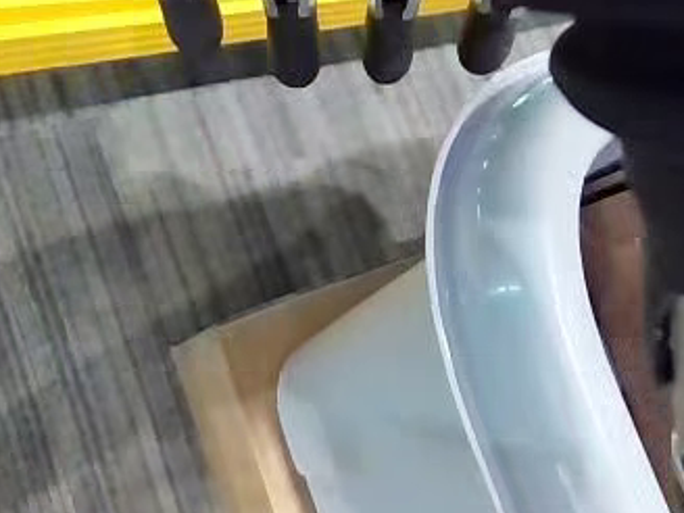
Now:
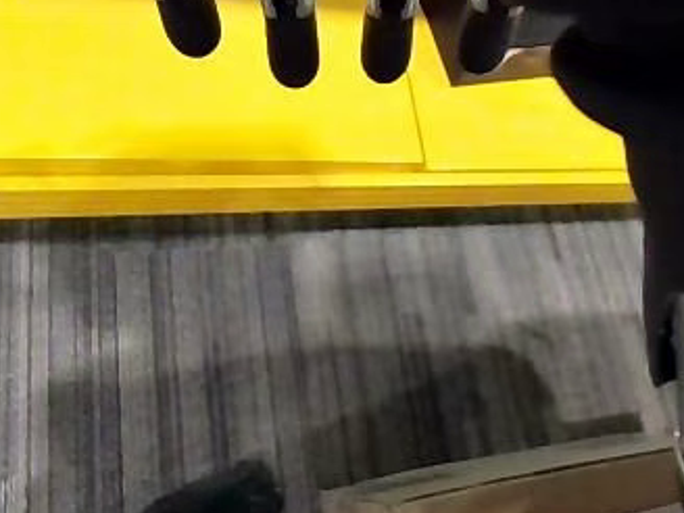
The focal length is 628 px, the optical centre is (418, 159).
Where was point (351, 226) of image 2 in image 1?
[157, 90]
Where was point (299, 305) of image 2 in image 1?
[116, 179]
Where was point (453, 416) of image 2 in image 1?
[293, 255]
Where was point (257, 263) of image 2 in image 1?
[59, 144]
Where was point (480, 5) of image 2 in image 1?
on the gripper
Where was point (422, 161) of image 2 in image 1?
out of view
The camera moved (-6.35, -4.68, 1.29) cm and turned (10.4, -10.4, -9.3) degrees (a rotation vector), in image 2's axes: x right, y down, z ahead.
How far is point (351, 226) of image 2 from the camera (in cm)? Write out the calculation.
Same point in image 1: (157, 90)
Lens distortion: small
With the camera's turn undone = (157, 90) rotated by (-10.4, 10.4, 9.3) degrees = (288, 175)
Shift in x = 288 − 351 = -63 px
Pixels from centre = 288 − 418 = -130 px
Depth = (focal length × move right − pixels from centre × move ahead) ÷ shift = (628 × (-6.35) − (-130) × 1.29) ÷ (-63) = (-3987.8 − (-167.7)) ÷ (-63) = -3820.1 ÷ (-63) = 60.6 cm
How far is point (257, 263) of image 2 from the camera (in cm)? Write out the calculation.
Same point in image 1: (59, 144)
Lens distortion: small
With the camera's turn undone = (59, 144) rotated by (-10.4, 10.4, 9.3) degrees = (194, 210)
Shift in x = 194 − 257 = -63 px
Pixels from centre = 194 − 418 = -224 px
Depth = (focal length × move right − pixels from centre × move ahead) ÷ shift = (628 × (-6.35) − (-224) × 1.29) ÷ (-63) = (-3987.8 − (-288.96)) ÷ (-63) = -3698.84 ÷ (-63) = 58.7 cm
